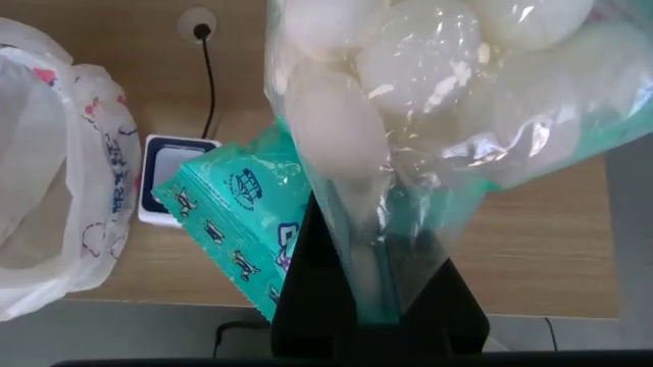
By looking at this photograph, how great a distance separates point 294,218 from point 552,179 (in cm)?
48.5

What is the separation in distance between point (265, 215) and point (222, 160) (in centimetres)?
2.8

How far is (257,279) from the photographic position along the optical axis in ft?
0.431

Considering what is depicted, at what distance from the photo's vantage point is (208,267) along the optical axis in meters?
0.423

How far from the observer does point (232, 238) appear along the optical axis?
0.133m

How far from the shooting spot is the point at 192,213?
0.139 m

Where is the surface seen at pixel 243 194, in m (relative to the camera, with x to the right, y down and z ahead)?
(-0.032, 0.004, 0.128)

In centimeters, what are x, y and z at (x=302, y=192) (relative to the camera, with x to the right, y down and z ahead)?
(-0.9, 0.3, 12.2)

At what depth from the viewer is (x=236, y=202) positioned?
0.130 m

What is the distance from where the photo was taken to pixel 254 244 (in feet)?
0.427

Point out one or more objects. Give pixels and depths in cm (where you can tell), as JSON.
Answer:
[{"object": "scanner", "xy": [167, 161], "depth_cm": 39.0}, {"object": "cotton ball packet", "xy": [427, 108]}]

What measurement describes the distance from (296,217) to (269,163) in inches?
0.90

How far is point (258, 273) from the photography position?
0.429 feet

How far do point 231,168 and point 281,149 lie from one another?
2.1 cm

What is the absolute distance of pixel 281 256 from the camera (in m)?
0.124
